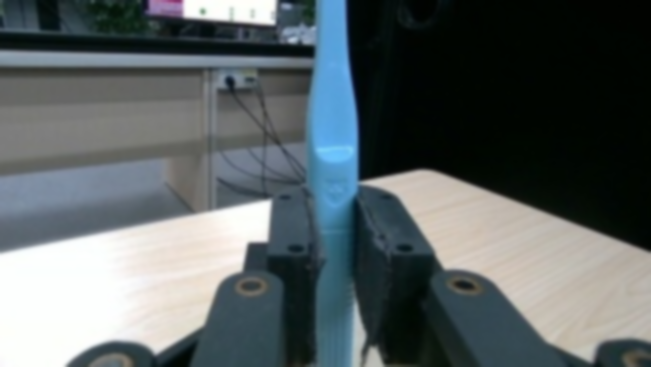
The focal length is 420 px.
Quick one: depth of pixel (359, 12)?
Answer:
1.43 meters.
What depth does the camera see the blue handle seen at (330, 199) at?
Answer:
0.10 meters.
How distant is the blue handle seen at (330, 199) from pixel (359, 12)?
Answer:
1.46 meters.
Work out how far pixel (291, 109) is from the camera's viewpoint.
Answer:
1.87 meters.
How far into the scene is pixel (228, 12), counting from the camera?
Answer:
1.82 meters.
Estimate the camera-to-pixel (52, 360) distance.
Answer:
0.26 meters.
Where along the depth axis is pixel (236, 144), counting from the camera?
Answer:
1.78 meters.
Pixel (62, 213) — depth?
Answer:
1.70 meters.
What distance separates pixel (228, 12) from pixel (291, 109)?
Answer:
0.51 meters.
